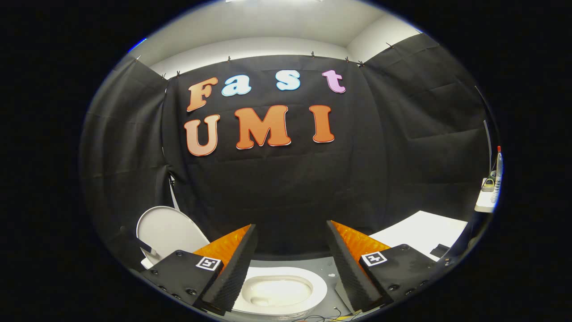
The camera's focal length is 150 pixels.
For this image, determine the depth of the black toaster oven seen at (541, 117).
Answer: black toaster oven not found
Looking at this photo, what's the depth of the spot at pixel (216, 108)?
Answer: 39.7 in
